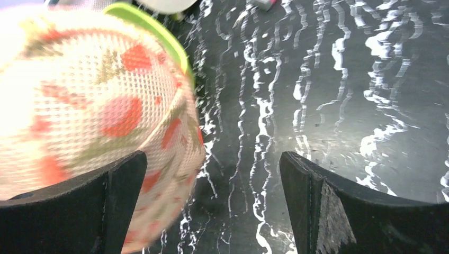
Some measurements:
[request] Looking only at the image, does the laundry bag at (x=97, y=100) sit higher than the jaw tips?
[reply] yes
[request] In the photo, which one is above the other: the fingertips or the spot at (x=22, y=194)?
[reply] the fingertips
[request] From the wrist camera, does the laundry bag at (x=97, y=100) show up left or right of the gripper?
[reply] left
